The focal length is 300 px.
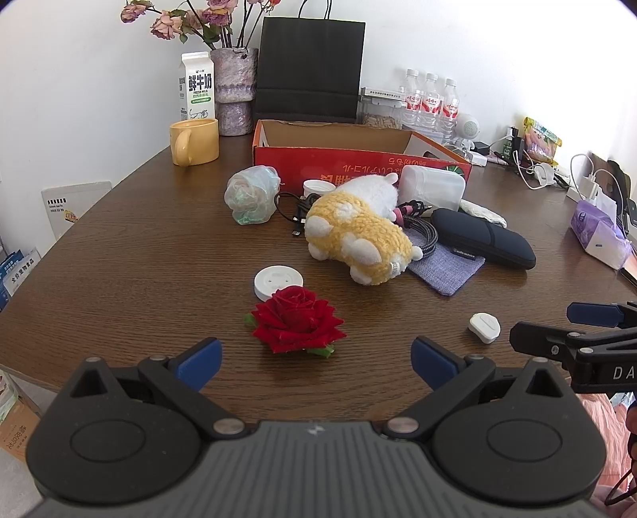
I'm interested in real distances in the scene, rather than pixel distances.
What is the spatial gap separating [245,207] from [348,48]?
0.558 m

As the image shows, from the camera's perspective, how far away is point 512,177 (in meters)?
0.678

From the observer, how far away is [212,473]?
0.043 metres

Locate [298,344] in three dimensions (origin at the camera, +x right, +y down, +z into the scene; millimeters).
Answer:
(-11, 48, 178)

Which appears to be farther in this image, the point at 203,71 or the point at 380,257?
the point at 203,71

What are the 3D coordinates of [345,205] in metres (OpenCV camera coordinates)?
(0.025, -0.053, 0.256)

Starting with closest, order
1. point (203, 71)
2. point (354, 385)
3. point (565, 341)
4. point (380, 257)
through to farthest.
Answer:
1. point (565, 341)
2. point (354, 385)
3. point (380, 257)
4. point (203, 71)

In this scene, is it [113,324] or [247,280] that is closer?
[113,324]

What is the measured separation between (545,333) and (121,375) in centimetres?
20.2

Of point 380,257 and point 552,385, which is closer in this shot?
point 552,385

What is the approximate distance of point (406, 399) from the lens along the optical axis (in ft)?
0.570

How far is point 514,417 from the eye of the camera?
0.175ft

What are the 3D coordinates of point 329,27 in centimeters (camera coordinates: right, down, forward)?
(3.0, -58.0, 55.2)

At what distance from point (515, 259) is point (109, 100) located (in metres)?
1.119

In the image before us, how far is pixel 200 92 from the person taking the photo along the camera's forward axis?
58.1cm

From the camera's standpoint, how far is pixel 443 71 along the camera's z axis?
27.33 inches

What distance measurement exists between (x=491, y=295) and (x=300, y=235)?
0.697 feet

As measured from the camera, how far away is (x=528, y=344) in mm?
139

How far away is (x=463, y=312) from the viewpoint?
0.243 metres

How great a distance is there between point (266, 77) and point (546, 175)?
85.6cm

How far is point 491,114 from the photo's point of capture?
2.510 feet

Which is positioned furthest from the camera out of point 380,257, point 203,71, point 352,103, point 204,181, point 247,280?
point 352,103

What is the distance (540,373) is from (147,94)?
3.365 ft
